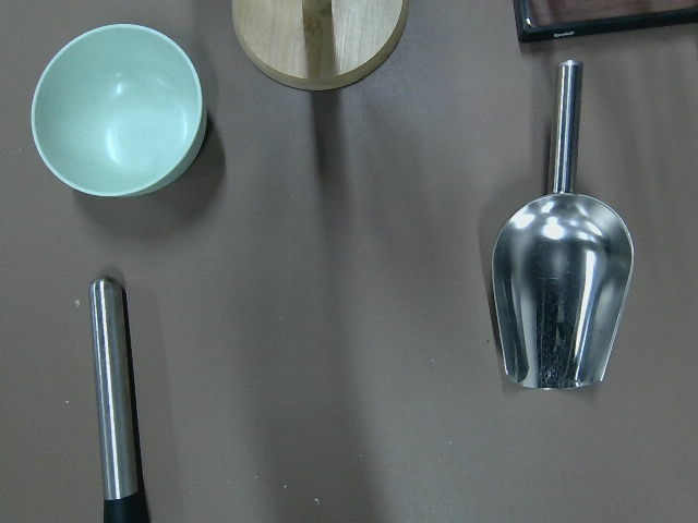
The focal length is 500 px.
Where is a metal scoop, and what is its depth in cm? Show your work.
Location: (563, 251)
Edge pixels: (514, 215), (631, 242)
Size in the image = sqrt((631 - 514)**2 + (242 - 215)**2) = 120 px
True size ~ 8.1 cm
Depth = focal length * true size / size in the image = 500 * 8.1 / 120 = 33.8 cm
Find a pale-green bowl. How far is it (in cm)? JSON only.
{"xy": [120, 109], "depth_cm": 42.5}
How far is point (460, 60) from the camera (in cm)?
41.4
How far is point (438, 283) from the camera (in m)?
0.399
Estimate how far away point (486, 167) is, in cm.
40.4
